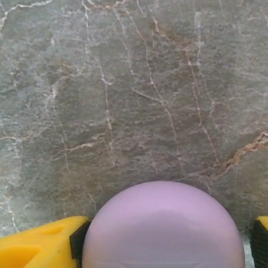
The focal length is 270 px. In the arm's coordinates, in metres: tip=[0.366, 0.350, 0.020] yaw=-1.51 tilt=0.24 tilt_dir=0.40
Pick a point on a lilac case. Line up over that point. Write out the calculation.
Lilac case: pixel (162, 228)
Spot straight below the gripper: (172, 228)
Error right in the picture ~ -0.001 m
Error up in the picture ~ 0.010 m
Picture right, in the arm's axes = (cos(yaw), sin(yaw)) = (cos(-1.51), sin(-1.51)) = (0.061, -0.998)
Picture up, in the arm's axes = (-sin(yaw), cos(yaw)) = (0.998, 0.061)
Move = error right * picture right + error up * picture up = -0.001 * (0.061, -0.998) + 0.010 * (0.998, 0.061) = (0.010, 0.002) m
Goal = tip + move = (0.366, 0.350) + (0.010, 0.002) = (0.376, 0.352) m
Distance to move = sqrt(0.010**2 + 0.002**2) = 0.010 m
Lined up before moving (within 0.02 m)? 0.010 < 0.02, so yes
